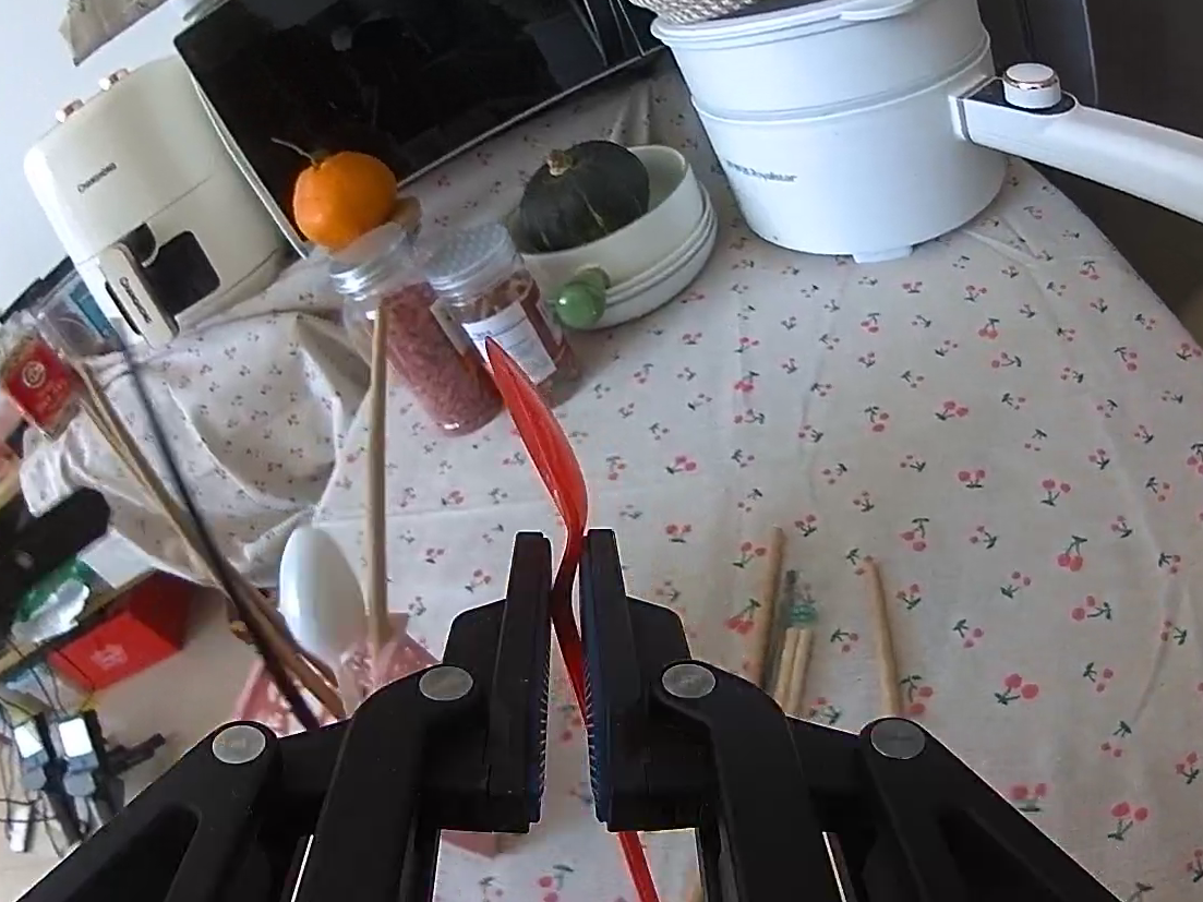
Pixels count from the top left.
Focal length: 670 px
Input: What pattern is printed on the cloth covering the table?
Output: It has small pink-red cherries with green stems and leaves scattered over a pale background.
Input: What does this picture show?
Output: A black gripper holds a red utensil over a cloth-covered table with a white cooking pot, a dark green squash in a white dish, an orange fruit, clear jars and some wooden sticks, with a cream appliance and a dark screen-like panel behind.
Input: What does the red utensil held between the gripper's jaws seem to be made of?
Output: It seems to be made of shiny, slightly translucent red plastic.
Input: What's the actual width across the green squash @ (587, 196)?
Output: 105 mm
